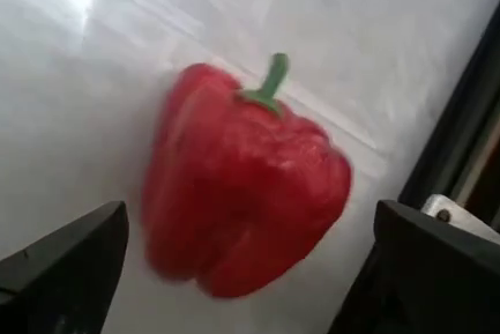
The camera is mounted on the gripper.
1. I need to know whether the dark frame rail at x=490, y=118 is less than 10 cm from the hand's fingertips. Write 1 for yes and 0 for no.
0
